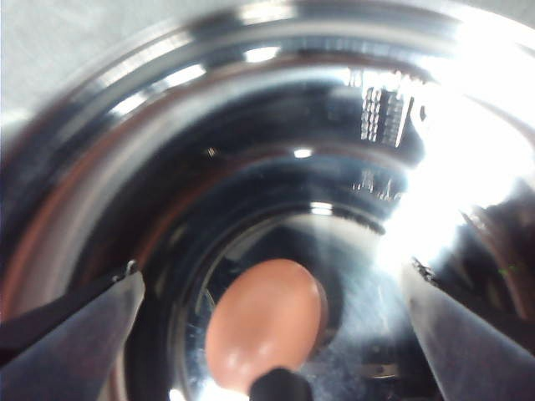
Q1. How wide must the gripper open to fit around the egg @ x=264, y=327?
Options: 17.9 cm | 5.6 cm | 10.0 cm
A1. 5.6 cm

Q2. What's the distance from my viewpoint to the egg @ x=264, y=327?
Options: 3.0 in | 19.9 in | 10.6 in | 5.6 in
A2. 5.6 in

